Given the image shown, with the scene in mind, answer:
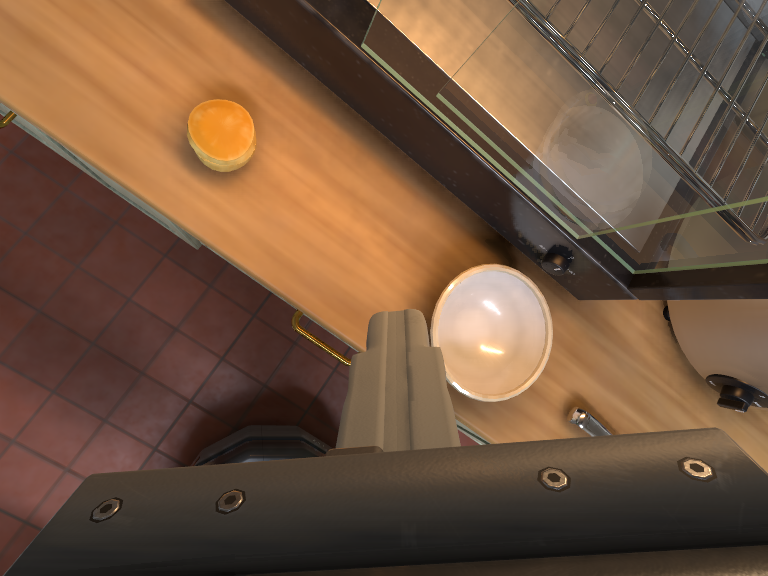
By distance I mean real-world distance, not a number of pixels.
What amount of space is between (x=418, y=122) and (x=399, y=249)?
13.6 cm

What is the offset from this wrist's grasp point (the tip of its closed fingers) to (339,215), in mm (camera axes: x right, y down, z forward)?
(-53, -95, 298)

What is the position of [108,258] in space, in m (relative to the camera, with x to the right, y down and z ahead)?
(-0.759, -0.081, 1.185)

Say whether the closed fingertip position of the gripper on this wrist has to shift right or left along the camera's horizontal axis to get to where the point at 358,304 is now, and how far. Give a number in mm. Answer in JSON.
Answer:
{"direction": "left", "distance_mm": 33}

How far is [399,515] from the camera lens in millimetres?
62

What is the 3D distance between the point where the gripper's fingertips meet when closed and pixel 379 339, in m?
0.03

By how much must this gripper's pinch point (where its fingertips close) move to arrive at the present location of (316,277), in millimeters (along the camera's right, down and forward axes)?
(-76, -28, 289)

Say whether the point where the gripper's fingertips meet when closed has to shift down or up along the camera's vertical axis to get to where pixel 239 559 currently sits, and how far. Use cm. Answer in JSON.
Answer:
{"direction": "down", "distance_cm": 2.0}

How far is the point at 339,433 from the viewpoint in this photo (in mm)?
99

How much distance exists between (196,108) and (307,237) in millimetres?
154

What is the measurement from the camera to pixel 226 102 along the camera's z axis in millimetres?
396

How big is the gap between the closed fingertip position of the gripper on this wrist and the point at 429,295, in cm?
32.9

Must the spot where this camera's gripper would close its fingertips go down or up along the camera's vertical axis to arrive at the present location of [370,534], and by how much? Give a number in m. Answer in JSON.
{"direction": "down", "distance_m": 0.017}

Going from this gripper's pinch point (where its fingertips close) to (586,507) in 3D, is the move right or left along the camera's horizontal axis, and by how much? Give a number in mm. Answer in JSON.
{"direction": "right", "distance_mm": 23}

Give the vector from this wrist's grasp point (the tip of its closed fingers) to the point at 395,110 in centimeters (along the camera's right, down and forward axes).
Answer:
(0.5, -18.7, 24.8)

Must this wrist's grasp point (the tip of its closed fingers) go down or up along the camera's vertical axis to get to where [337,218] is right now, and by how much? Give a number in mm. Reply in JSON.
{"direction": "up", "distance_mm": 92}

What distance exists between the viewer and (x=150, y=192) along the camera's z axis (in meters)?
0.41

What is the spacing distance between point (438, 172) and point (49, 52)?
0.38 meters

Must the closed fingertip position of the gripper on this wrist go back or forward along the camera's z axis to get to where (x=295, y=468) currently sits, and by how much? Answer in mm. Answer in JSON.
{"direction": "back", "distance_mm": 90}

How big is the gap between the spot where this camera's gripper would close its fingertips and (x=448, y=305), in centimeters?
31.9
